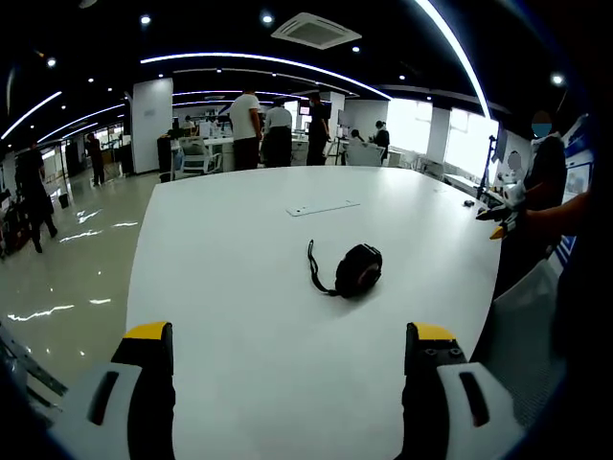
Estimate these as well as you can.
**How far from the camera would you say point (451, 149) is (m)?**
4.015

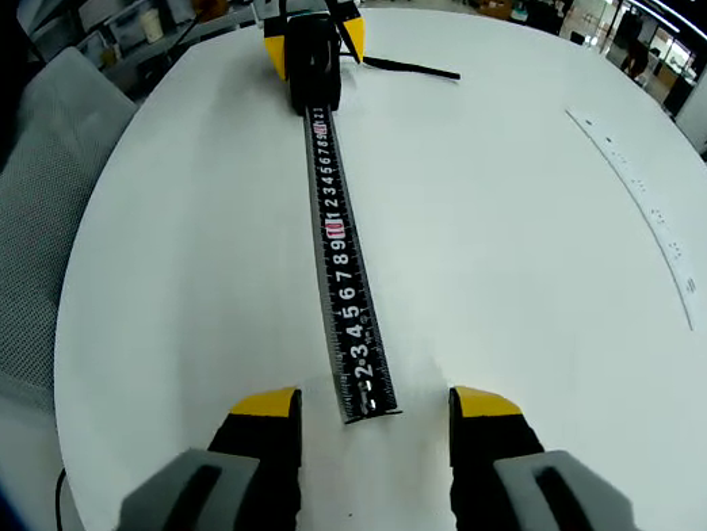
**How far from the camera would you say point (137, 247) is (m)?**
0.175

